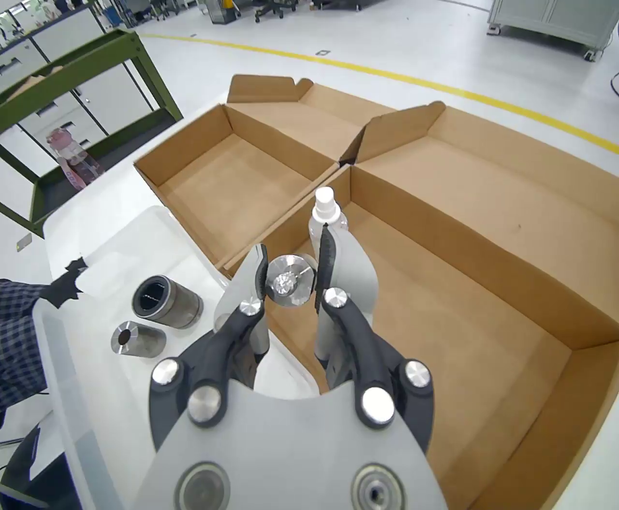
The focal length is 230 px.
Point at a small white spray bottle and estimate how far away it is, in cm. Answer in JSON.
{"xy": [326, 207], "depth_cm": 19.9}
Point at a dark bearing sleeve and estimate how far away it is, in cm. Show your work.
Location: (167, 302)
Edges: (135, 291), (201, 313)
Size in pixels = sqrt((201 - 135)^2 + (313 - 291)^2) = 70 px
True size: about 8.2 cm
Distance from the camera = focal length * true size / size in pixels = 230 * 8.2 / 70 = 26.9 cm
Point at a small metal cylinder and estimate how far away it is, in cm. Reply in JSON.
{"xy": [136, 340], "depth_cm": 26.1}
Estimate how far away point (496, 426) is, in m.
0.197
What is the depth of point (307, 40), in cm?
246.0
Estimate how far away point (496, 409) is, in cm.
20.4
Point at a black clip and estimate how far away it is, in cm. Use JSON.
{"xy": [67, 284], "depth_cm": 26.8}
